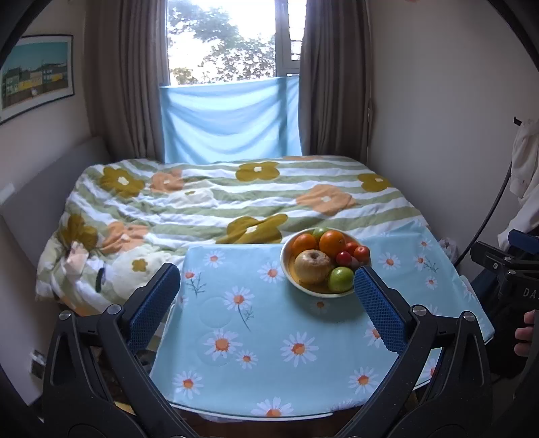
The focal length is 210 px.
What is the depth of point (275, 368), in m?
0.26
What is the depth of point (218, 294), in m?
0.39
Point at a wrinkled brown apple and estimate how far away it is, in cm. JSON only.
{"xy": [313, 267], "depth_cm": 36.4}
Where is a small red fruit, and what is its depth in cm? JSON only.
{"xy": [343, 259], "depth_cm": 37.9}
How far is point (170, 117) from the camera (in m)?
1.41
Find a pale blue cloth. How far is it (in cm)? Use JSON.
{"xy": [309, 348], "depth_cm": 28.9}
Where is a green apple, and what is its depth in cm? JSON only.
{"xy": [341, 277], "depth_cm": 34.9}
